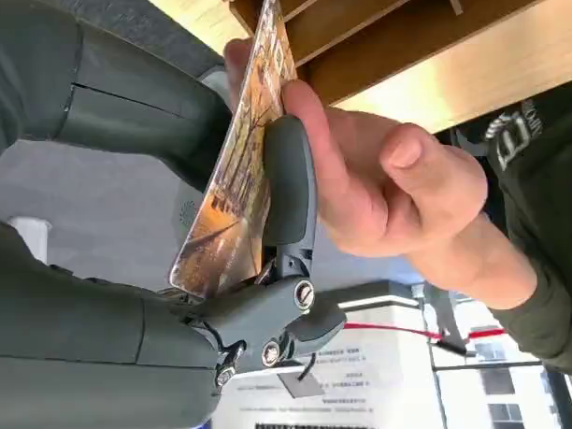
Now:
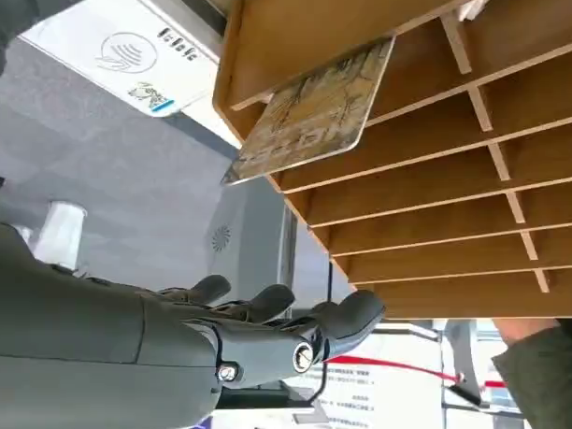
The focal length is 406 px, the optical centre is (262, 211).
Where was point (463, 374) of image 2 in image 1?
[446, 330]
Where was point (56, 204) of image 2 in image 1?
[17, 219]
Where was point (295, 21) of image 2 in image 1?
out of view
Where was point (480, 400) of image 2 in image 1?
[466, 350]
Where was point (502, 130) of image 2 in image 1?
out of view
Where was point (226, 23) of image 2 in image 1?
out of view
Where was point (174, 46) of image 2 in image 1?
out of view
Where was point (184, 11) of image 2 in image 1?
out of view
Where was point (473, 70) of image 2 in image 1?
out of view
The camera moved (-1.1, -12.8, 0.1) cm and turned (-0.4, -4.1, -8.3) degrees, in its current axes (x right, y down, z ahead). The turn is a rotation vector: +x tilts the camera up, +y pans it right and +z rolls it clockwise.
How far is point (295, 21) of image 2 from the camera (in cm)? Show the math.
Match in image 1: out of view, so can't triangulate
Depth by eye: about 17.6 cm
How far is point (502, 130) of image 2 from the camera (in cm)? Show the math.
Match in image 1: out of view, so can't triangulate
Depth by eye: about 14.9 cm
